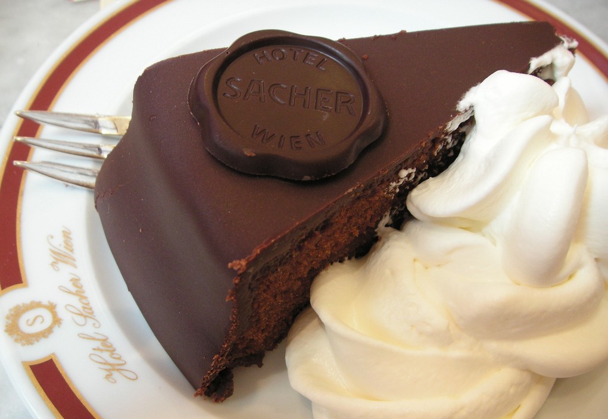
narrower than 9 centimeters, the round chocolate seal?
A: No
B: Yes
B
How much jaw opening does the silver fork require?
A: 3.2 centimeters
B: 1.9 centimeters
B
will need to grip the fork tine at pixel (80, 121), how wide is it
0.4 centimeters
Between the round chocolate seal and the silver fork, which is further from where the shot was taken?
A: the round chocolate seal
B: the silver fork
B
